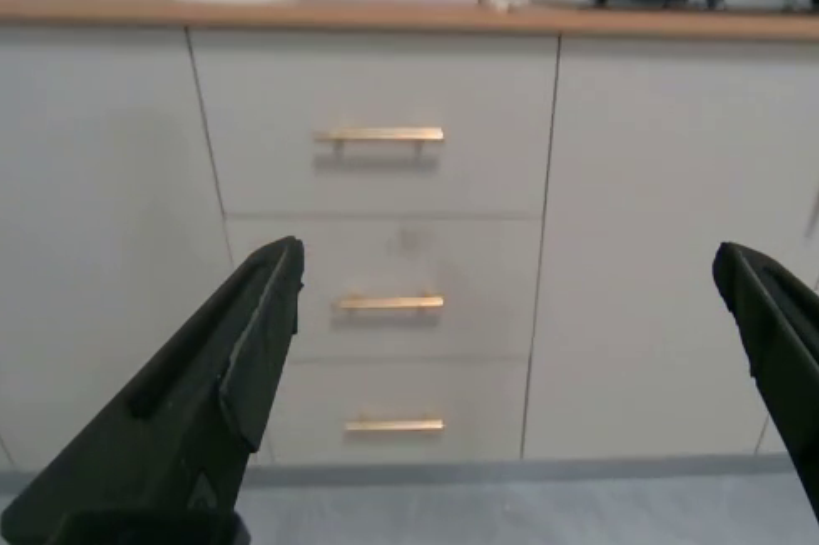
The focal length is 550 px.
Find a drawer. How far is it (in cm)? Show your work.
Location: (295, 86)
Opposite edges: (208, 121), (549, 127)
Size in pixels = sqrt((549 - 208)^2 + (127 - 121)^2) = 341 px
Actual size: about 40.1 cm
Distance from the camera = focal length * actual size / size in pixels = 550 * 40.1 / 341 = 64.7 cm
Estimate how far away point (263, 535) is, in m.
0.903
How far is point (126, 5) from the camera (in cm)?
56.4
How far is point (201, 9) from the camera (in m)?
0.560
